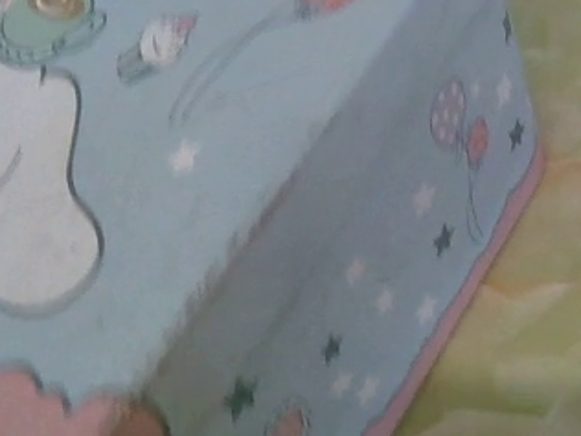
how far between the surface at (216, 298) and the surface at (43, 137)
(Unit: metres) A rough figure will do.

0.05 metres

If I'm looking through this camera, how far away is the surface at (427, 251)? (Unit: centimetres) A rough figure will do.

13 centimetres

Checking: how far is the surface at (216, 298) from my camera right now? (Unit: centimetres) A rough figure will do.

9 centimetres

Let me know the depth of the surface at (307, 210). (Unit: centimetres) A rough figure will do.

10 centimetres

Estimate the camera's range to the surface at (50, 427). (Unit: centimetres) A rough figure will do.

9 centimetres

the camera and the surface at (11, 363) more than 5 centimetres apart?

Yes

